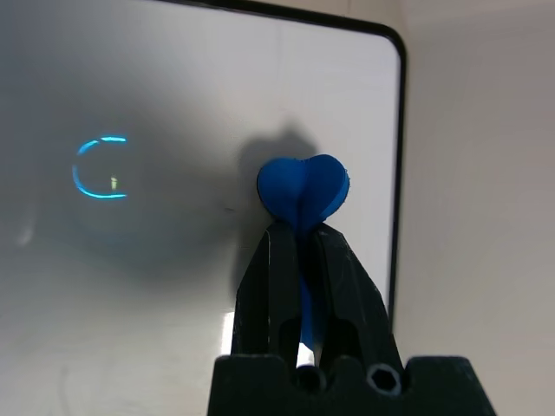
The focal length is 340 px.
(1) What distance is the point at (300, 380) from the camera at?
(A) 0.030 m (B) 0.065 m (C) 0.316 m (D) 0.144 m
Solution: (B)
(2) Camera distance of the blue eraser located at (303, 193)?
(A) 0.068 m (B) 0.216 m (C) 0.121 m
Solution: (C)
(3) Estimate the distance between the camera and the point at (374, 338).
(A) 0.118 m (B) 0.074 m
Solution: (B)
